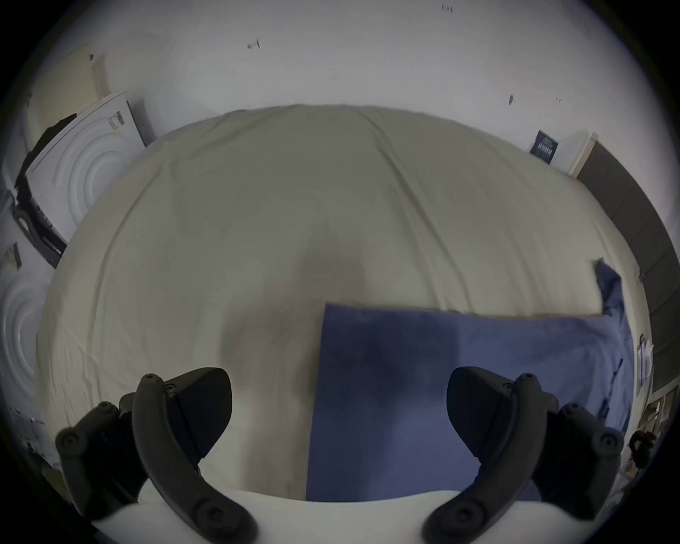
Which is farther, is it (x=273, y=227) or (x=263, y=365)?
(x=273, y=227)

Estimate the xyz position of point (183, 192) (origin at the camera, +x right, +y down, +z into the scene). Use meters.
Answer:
(-0.284, -0.146, 0.273)

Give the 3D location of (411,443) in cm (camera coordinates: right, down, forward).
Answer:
(5.5, 13.2, 11.3)

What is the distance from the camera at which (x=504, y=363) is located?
0.449 feet

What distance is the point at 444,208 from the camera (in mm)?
239

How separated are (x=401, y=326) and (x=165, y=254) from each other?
30.0cm

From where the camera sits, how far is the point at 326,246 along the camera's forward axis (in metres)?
0.206

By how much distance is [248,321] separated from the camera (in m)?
0.165

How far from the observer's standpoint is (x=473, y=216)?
0.235m

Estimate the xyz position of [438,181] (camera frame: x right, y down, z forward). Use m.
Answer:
(0.154, -0.143, 0.272)

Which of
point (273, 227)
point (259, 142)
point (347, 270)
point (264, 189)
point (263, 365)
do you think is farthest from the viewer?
point (259, 142)

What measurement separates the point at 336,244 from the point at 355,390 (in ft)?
0.454

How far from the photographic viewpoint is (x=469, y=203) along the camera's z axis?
0.249 meters

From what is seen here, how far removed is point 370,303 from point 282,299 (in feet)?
0.258

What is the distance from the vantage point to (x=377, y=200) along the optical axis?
243mm

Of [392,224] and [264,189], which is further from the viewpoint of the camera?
[264,189]

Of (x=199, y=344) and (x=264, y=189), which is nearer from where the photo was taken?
(x=199, y=344)

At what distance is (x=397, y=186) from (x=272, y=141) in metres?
0.286

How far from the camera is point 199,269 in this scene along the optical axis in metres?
0.192

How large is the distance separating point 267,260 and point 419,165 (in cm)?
29.0

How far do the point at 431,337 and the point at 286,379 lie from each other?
124 millimetres

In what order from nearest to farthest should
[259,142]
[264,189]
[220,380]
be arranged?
1. [220,380]
2. [264,189]
3. [259,142]

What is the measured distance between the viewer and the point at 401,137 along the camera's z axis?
36.1cm
